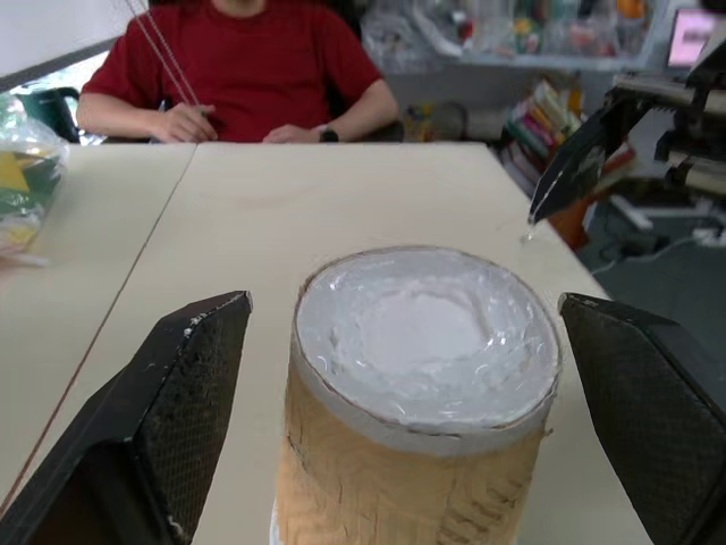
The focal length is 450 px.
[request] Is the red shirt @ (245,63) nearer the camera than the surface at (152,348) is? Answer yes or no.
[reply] no
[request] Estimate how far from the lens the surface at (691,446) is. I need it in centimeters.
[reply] approximately 6.0 centimeters
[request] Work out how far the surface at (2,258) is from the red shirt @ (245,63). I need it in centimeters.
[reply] approximately 68.1 centimeters
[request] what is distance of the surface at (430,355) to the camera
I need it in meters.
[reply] approximately 0.084 meters
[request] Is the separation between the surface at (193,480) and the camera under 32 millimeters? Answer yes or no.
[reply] no
